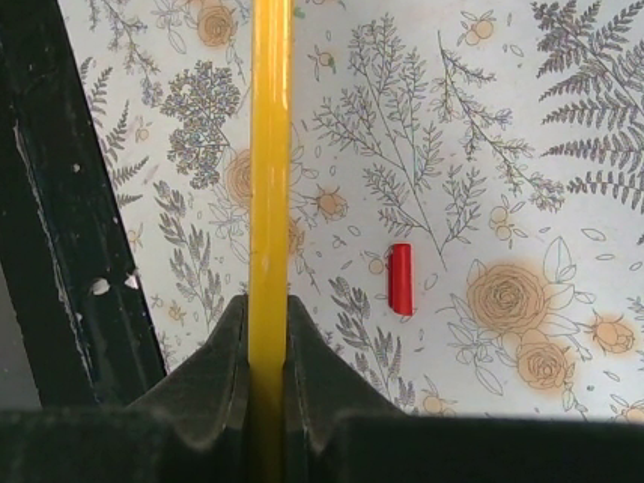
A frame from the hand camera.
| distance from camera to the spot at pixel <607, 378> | 0.333 m |
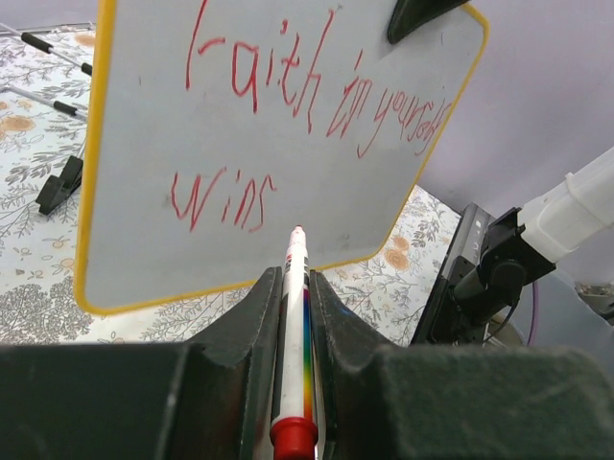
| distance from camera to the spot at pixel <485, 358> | 0.033 m |
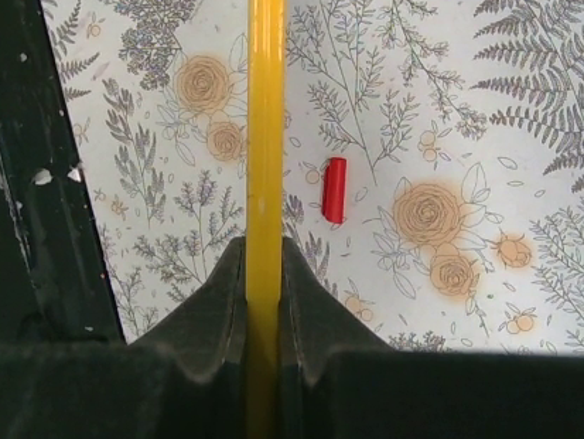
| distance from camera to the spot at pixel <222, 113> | 0.373 m |
